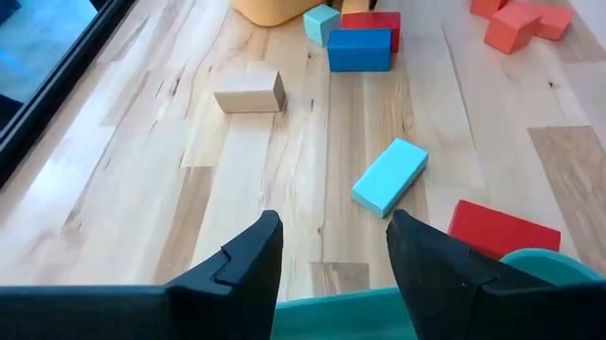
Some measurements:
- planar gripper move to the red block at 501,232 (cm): 11.3 right and 4.5 down
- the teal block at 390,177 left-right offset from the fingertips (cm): 5.2 right
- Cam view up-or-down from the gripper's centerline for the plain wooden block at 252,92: up
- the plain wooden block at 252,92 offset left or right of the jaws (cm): 6.0 left
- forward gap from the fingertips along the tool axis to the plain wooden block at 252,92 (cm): 19.5
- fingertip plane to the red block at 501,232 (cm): 7.2
